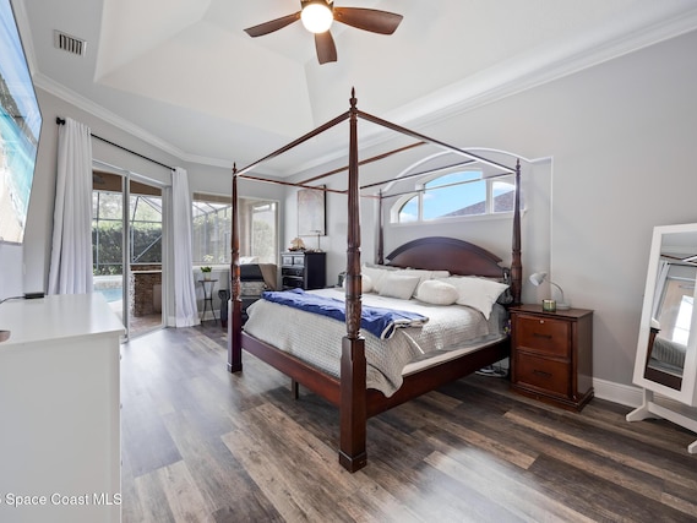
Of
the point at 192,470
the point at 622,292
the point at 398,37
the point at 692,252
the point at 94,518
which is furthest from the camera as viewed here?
the point at 398,37

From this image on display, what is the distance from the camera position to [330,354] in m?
2.20

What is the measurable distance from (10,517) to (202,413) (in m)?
1.48

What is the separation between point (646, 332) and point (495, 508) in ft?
5.88

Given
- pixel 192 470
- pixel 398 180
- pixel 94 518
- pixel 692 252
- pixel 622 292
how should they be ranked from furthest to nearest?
pixel 398 180
pixel 622 292
pixel 692 252
pixel 192 470
pixel 94 518

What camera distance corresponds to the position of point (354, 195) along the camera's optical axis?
193 cm

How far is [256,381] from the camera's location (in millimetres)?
2990

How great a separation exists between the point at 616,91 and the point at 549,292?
1.74 m

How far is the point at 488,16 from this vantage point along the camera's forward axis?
8.81 ft

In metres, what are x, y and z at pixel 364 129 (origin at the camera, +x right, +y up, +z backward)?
(0.22, 1.82, -4.40)

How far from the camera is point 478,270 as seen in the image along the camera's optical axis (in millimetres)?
3437

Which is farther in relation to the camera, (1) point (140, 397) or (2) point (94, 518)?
(1) point (140, 397)

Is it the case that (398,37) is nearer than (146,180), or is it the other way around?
(398,37)

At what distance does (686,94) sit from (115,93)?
5.01m

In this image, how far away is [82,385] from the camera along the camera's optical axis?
42.5 inches

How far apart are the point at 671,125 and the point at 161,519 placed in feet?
13.1

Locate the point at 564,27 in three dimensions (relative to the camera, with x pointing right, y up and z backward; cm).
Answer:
(171, 186, -255)

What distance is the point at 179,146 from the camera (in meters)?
5.03

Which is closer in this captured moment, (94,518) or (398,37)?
(94,518)

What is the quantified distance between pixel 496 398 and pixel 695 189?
6.93 feet

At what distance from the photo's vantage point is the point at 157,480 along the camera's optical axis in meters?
1.71

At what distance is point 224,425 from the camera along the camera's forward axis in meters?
2.24

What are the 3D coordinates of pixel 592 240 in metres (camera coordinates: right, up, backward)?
(2.09, 0.18, -2.75)
